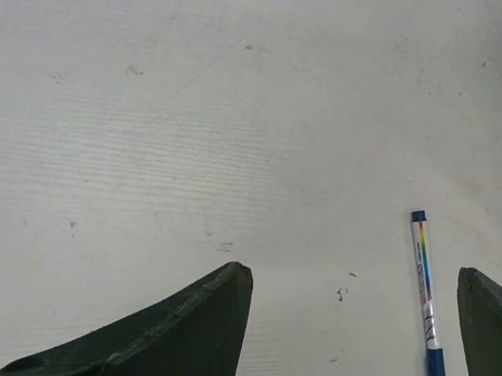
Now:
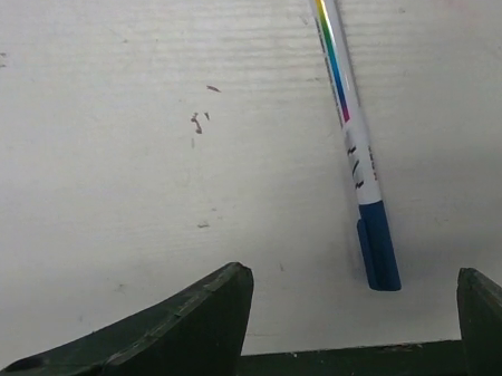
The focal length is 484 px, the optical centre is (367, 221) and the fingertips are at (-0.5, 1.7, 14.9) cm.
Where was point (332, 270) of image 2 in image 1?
out of view
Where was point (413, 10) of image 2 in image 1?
[460, 240]
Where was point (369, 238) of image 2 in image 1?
[431, 369]
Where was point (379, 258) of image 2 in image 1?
out of view
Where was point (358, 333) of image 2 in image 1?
out of view
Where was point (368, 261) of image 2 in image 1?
out of view
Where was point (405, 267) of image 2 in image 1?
out of view
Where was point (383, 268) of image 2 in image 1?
out of view
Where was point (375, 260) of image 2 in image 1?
out of view
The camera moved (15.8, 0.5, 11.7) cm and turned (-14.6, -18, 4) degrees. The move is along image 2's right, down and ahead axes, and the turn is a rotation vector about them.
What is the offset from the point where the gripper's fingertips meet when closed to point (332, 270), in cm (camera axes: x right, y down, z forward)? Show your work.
In image 1: out of view, so can't triangulate
Depth ≈ 22.1 cm
Right of the camera = (x - centre x) * depth / focal length = (332 - 367) * 22.1 / 484 = -1.6 cm
Down from the camera = (y - centre y) * depth / focal length = (270 - 221) * 22.1 / 484 = 2.2 cm
From the fingertips = (right, down, depth) - fingertips = (-1.6, 2.2, 22.1) - (-0.5, 1.7, 14.9) = (-1.1, 0.5, 7.2) cm
Is that point where the fingertips would close? no
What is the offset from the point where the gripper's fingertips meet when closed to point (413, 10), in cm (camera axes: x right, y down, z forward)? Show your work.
In image 1: (460, 240)
Lens distortion: small
With the camera's turn undone = (460, 240) rotated by (14.6, 18, -4) degrees = (636, 95)
Shift in x = 636 - 413 = 223 px
Pixels from centre = 636 - 367 = 269 px
Depth = (focal length * move right - pixels from centre * move ahead) / shift = (484 * 15.8 - 269 * 11.7) / 223 = (7647.2 - 3147.3) / 223 = 4499.9 / 223 = 20.2 cm
Right of the camera = (x - centre x) * depth / focal length = (413 - 367) * 20.2 / 484 = 1.9 cm
Down from the camera = (y - centre y) * depth / focal length = (10 - 221) * 20.2 / 484 = -8.8 cm
From the fingertips = (right, down, depth) - fingertips = (1.9, -8.8, 20.2) - (-0.5, 1.7, 14.9) = (2.4, -10.5, 5.3) cm
Is that point where the fingertips would close? no
